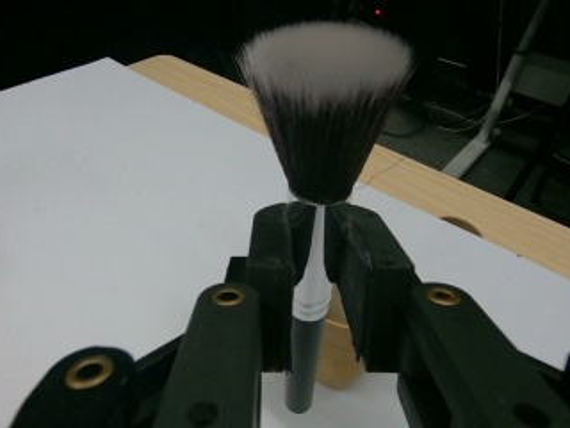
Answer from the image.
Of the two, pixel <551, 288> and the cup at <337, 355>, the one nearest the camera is the cup at <337, 355>.
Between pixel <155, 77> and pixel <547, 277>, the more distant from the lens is pixel <155, 77>.
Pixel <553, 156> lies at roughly 34.4 inches from the camera.
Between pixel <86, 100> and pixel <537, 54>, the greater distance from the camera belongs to pixel <537, 54>.
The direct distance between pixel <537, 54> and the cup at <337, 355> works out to 58.8 inches.
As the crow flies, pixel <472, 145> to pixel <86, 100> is 57.1 inches.
